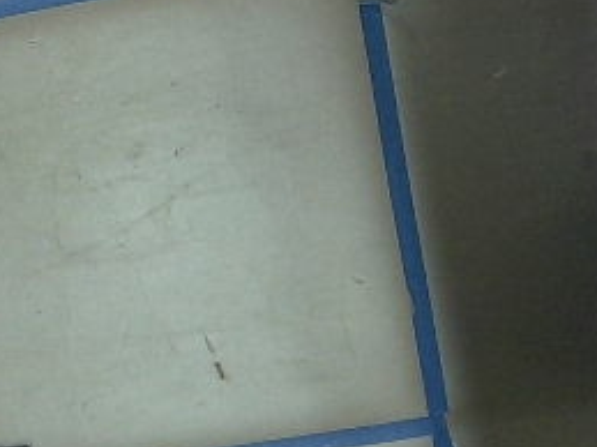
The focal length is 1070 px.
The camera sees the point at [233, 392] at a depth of 20.9 in.
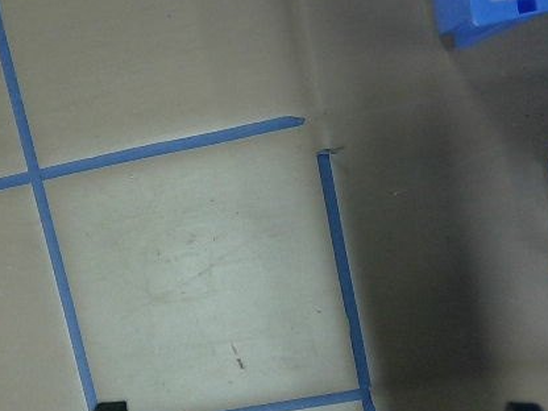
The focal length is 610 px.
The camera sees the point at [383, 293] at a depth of 19.9 in.
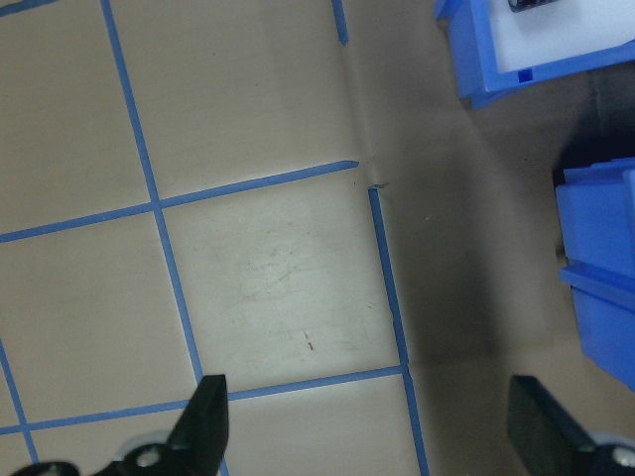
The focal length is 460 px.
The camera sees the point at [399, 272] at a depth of 19.8 in.
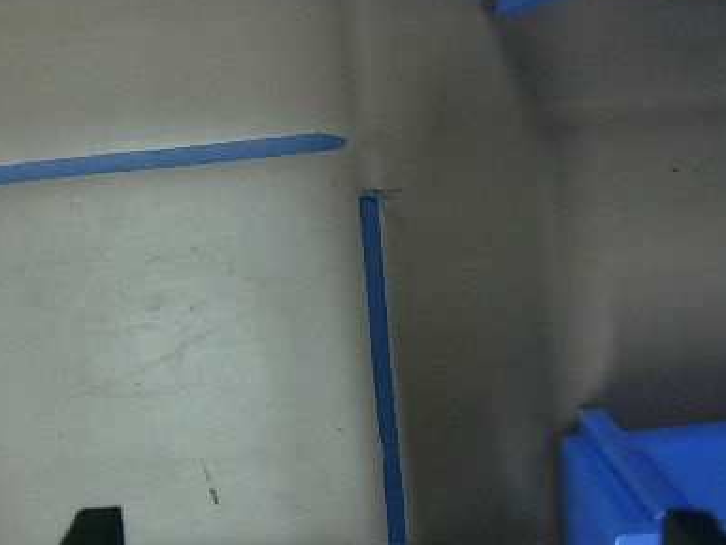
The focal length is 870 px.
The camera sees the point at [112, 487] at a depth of 19.4 in.
